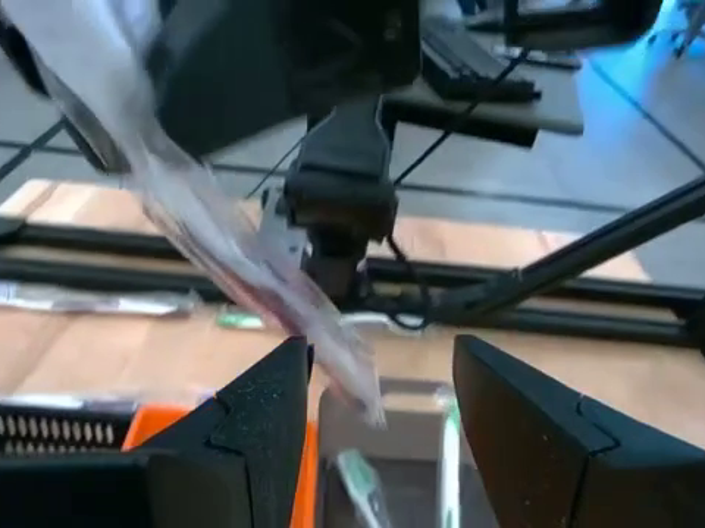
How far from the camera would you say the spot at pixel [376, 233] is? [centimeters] about 39.4cm
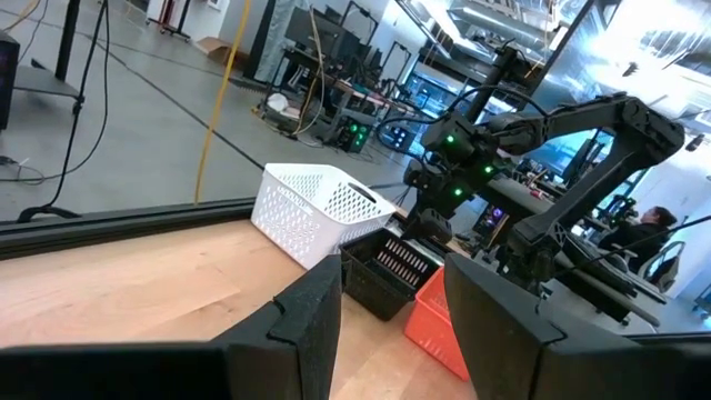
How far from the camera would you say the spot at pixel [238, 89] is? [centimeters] about 541.2cm
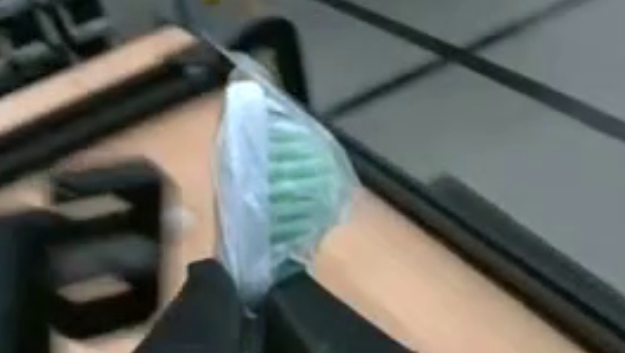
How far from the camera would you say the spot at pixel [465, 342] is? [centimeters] about 47.1cm
